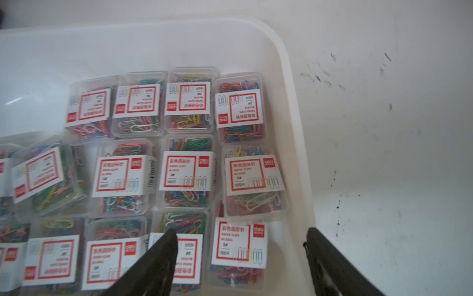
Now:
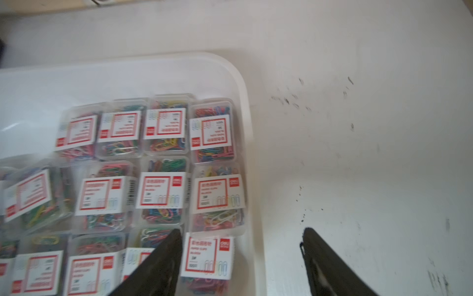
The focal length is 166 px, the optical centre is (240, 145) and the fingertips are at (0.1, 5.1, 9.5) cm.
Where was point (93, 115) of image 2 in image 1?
[107, 89]
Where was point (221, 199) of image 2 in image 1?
[257, 181]
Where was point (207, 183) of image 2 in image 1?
[239, 163]
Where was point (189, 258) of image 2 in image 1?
[220, 245]
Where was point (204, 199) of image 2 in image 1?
[238, 180]
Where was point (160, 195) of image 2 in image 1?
[186, 176]
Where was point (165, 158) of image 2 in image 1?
[188, 137]
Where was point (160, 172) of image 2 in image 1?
[184, 151]
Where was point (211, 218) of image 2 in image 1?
[246, 201]
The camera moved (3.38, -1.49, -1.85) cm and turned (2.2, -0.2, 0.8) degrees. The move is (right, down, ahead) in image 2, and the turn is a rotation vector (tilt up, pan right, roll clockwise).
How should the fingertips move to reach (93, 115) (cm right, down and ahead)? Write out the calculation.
In image 1: (107, 89)
Lens distortion: small
Without the rotation = (107, 89) rotated by (-2.2, 0.2, -0.8) degrees = (109, 98)
Disparity in y = 98 - 115 = -17 px
Pixels from centre = 98 - 145 = -47 px
Depth = (focal length · move down - pixels from centre · move ahead) / disparity = (166 · (-1.49) - (-47) · (-1.85)) / (-17) = (-247.34 - 86.95) / (-17) = -334.29 / (-17) = 19.7 cm
Right of the camera ≈ -17.5 cm
Down from the camera ≈ -3.2 cm
From the fingertips = (right, down, depth) - fingertips = (-17.5, -3.2, 19.7) - (0.1, 5.1, 9.5) = (-17.6, -8.3, 10.2) cm
Between the fingers? no
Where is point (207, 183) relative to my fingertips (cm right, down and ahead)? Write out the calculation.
In image 1: (239, 163)
Lens distortion: small
Without the rotation = (239, 163) rotated by (-2.2, 0.2, -0.8) degrees = (240, 169)
Disparity in x = 240 - 207 = 33 px
Pixels from centre = 240 - 240 = 0 px
Depth = (focal length · move right - pixels from centre · move ahead) / disparity = (166 · 3.38 - 0 · (-1.85)) / 33 = (561.08 - 0) / 33 = 561.08 / 33 = 17.0 cm
Right of the camera ≈ -3.4 cm
Down from the camera ≈ 3.7 cm
From the fingertips = (right, down, depth) - fingertips = (-3.4, 3.7, 17.0) - (0.1, 5.1, 9.5) = (-3.5, -1.4, 7.5) cm
Between the fingers? no
